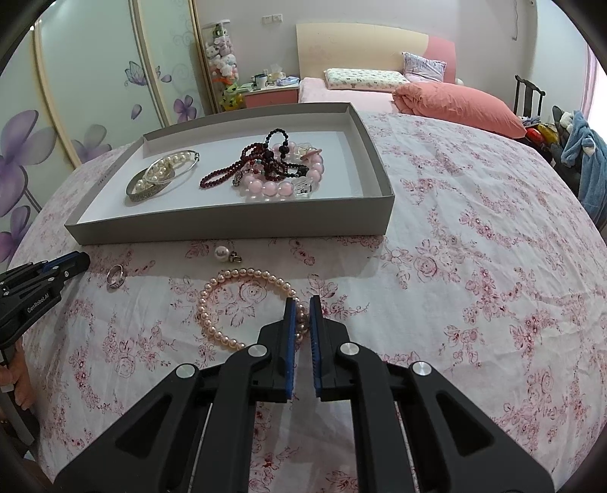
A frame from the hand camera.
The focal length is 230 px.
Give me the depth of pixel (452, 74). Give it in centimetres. 139.7
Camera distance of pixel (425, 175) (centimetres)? 20.4
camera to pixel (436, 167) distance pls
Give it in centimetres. 21.4
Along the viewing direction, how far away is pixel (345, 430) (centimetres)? 8.4
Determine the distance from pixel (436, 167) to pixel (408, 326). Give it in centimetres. 18.3
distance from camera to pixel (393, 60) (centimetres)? 145.2
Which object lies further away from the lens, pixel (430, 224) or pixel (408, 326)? pixel (430, 224)
